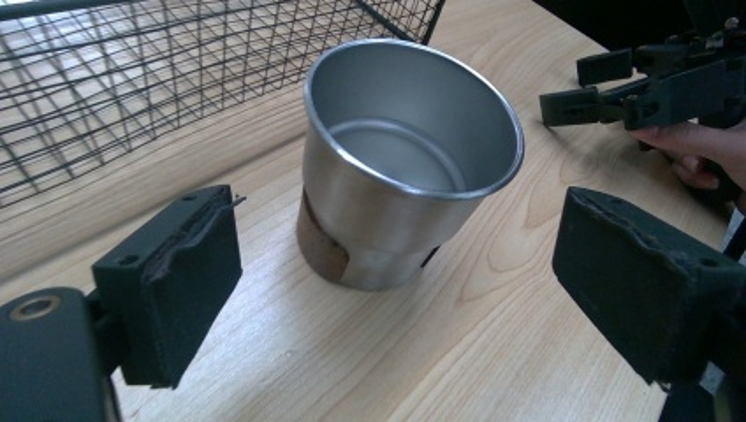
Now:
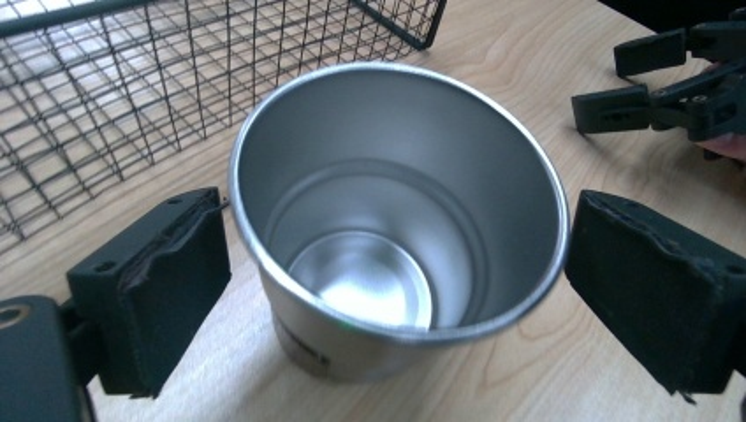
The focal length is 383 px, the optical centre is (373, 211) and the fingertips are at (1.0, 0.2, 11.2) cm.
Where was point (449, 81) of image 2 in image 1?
[447, 57]
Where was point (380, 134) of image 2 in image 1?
[392, 97]
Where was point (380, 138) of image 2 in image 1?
[392, 100]
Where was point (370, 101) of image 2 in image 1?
[387, 69]
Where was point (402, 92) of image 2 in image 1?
[412, 64]
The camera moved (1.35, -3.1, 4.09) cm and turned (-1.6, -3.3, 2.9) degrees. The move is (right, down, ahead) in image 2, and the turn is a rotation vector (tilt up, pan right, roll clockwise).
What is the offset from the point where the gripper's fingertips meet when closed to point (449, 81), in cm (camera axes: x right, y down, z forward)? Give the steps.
Same point in image 1: (447, 57)
Lens distortion: small
Without the rotation = (447, 57) rotated by (1.6, 3.3, -2.9) degrees = (463, 38)
Shift in y = 38 - 81 = -43 px
Pixels from centre = 38 - 211 = -173 px
Depth = (focal length * move down - pixels from centre * move ahead) / shift = (383 * (-3.1) - (-173) * 4.09) / (-43) = (-1187.3 - (-707.57)) / (-43) = -479.73 / (-43) = 11.2 cm
Right of the camera = (x - centre x) * depth / focal length = (449 - 373) * 11.2 / 383 = 2.2 cm
Down from the camera = (y - centre y) * depth / focal length = (81 - 211) * 11.2 / 383 = -3.8 cm
From the fingertips = (right, down, depth) - fingertips = (2.2, -3.8, 11.2) - (1.0, 0.2, 11.2) = (1.2, -4.0, 0.0) cm
Between the fingers? no
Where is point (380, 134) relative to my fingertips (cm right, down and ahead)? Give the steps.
Same point in image 1: (392, 97)
Lens distortion: small
Without the rotation = (392, 97) rotated by (1.6, 3.3, -2.9) degrees = (408, 83)
Shift in y = 83 - 134 = -51 px
Pixels from centre = 83 - 211 = -128 px
Depth = (focal length * move down - pixels from centre * move ahead) / shift = (383 * (-3.1) - (-128) * 4.09) / (-51) = (-1187.3 - (-523.52)) / (-51) = -663.78 / (-51) = 13.0 cm
Right of the camera = (x - centre x) * depth / focal length = (380 - 373) * 13.0 / 383 = 0.2 cm
Down from the camera = (y - centre y) * depth / focal length = (134 - 211) * 13.0 / 383 = -2.6 cm
From the fingertips = (right, down, depth) - fingertips = (0.2, -2.6, 13.0) - (1.0, 0.2, 11.2) = (-0.8, -2.8, 1.8) cm
Between the fingers? no
